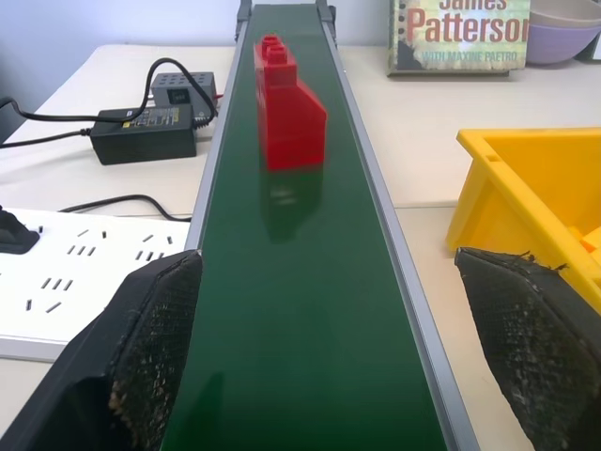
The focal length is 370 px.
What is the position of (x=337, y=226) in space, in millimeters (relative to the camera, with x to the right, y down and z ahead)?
(18, 0, 183)

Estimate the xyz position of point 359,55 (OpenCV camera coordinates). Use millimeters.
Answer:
(90, -263, 565)

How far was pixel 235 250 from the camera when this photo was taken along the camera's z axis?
0.171 m

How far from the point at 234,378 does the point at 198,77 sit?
373 millimetres

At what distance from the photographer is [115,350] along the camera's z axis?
0.194 feet

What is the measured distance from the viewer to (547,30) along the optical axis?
19.82 inches

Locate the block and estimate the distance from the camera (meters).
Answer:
(286, 104), 0.197 meters

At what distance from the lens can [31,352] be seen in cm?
18.8

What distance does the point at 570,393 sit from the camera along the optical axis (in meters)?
0.062

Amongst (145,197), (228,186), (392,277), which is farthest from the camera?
(145,197)

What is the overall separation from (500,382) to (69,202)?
33.2 centimetres

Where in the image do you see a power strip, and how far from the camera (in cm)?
(76, 272), 21.1 cm

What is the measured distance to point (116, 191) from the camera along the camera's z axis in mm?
319

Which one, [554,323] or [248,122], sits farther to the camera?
[248,122]

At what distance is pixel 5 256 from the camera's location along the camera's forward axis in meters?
0.220

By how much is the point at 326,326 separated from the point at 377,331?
0.019 metres

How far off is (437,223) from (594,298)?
151 millimetres

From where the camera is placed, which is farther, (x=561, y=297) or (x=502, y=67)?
(x=502, y=67)

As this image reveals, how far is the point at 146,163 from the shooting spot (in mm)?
353
